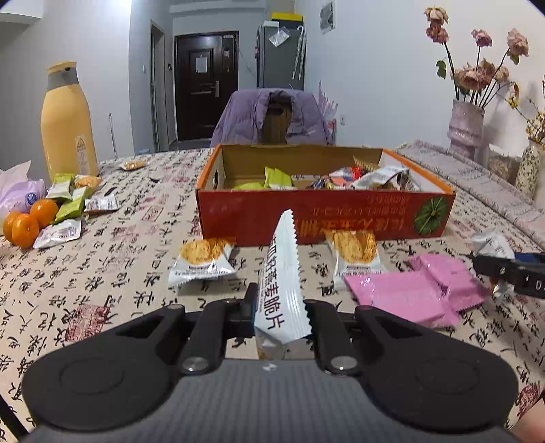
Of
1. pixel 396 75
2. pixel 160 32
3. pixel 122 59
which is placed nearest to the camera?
pixel 396 75

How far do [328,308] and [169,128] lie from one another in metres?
4.498

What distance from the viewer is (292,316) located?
87 millimetres

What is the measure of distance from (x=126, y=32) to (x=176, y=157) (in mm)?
2419

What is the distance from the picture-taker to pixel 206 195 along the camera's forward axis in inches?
9.58

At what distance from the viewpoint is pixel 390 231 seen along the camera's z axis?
28.8cm

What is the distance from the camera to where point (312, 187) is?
0.412 metres

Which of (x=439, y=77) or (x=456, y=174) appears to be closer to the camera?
(x=456, y=174)

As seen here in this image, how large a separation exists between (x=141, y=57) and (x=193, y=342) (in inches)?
130.69

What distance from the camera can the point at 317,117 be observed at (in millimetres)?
1210

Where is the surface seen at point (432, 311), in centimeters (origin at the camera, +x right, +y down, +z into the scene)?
(13.0, 6.8, 16.7)

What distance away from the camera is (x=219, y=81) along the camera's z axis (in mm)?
3984

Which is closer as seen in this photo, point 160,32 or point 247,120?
point 247,120

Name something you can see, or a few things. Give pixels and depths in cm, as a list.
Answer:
- table (136, 259): 25.3 cm
- red box (324, 218): 26.8 cm
- white crisp pack (282, 283): 9.7 cm

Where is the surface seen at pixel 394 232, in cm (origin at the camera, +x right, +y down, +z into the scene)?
(15.3, 0.7, 29.0)

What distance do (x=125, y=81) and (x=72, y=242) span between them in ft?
8.465

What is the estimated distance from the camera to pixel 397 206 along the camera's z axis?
0.878 feet

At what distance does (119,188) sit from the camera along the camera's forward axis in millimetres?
434
